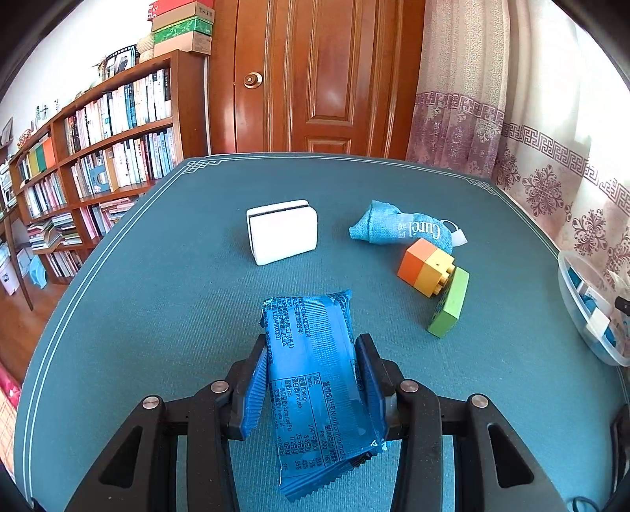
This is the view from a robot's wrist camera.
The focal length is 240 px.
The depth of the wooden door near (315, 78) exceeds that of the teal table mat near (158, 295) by 51.3 centimeters.
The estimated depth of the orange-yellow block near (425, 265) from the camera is 18.8 centimeters.
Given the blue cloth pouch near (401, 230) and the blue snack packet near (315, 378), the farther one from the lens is the blue cloth pouch.
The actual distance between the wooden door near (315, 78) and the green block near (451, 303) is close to 95.3 centimeters.
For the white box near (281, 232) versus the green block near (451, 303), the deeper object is the white box.
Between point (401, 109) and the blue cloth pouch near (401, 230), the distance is 89.5 centimeters.
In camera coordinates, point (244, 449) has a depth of 10.9 centimeters.
